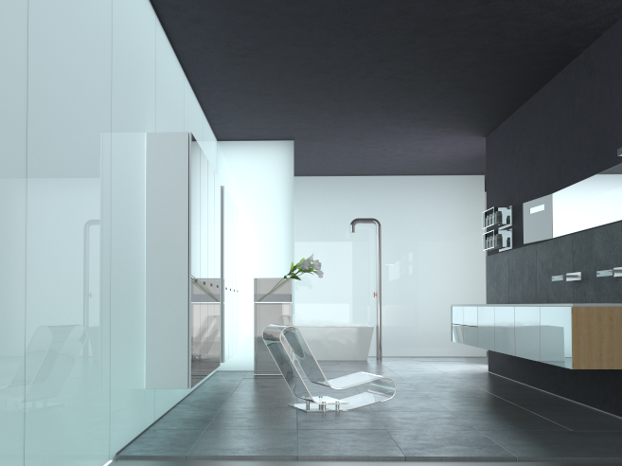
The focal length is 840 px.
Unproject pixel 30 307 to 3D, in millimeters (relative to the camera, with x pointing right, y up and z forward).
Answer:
(-1374, -363, 4038)

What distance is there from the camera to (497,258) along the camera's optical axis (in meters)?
12.9

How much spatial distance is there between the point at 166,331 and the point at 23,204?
3321 mm

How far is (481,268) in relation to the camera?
57.7 feet

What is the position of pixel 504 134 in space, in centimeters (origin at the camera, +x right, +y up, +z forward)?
(285, 146, 1269)

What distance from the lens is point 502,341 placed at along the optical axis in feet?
31.5

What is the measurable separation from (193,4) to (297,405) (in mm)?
4136

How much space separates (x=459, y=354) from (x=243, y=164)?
21.6 ft

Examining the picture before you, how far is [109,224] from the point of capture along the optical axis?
19.0ft

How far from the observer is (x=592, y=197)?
28.9 ft

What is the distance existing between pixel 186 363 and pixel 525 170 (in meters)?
6.20

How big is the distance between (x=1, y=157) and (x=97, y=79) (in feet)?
6.47

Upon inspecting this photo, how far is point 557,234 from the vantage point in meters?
9.97

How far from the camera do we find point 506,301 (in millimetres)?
12340

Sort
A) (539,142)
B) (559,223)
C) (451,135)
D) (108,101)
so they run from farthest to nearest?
(451,135) → (539,142) → (559,223) → (108,101)

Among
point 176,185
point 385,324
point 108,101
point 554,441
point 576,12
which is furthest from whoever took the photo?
point 385,324

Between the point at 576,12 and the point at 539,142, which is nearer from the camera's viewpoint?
the point at 576,12

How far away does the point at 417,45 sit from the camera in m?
8.98

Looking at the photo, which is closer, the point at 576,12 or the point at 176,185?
the point at 176,185

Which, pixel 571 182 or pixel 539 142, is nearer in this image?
pixel 571 182

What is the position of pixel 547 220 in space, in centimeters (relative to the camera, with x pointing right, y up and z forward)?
(284, 15, 1030)

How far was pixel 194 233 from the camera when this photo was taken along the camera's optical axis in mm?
7428

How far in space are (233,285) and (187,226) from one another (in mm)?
4829
